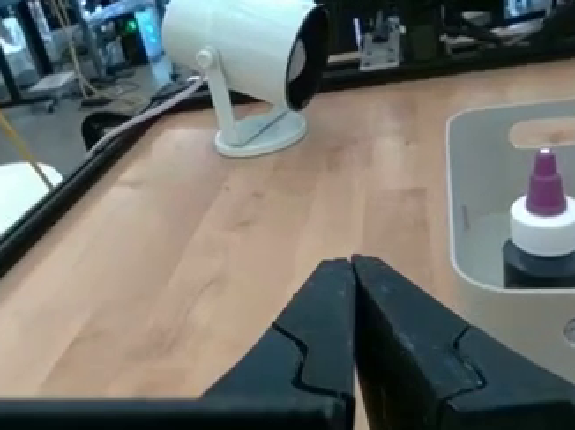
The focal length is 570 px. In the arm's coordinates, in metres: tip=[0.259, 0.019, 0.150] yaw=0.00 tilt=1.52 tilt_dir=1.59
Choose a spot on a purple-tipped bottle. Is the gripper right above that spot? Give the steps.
Purple-tipped bottle: pixel (547, 254)
Where the gripper would land: below the picture
Gap right in the picture ≈ 0.080 m
Gap up in the picture ≈ 0.110 m
Picture right, in the arm's axes = (cos(yaw), sin(yaw)) = (cos(0.00), sin(0.00)) = (1.000, 0.000)
Picture up, in the arm's axes = (-sin(yaw), cos(yaw)) = (0.000, 1.000)
Move = gap right · picture right + gap up · picture up = 0.080 · (1.000, 0.000) + 0.110 · (0.000, 1.000) = (0.080, 0.110) m
New position = tip + move = (0.259, 0.019) + (0.080, 0.110) = (0.339, 0.129) m
Distance to move = √(0.080² + 0.110²) = 0.136 m
Lined up (within 0.02 m)? 0.136 ≥ 0.02, so no
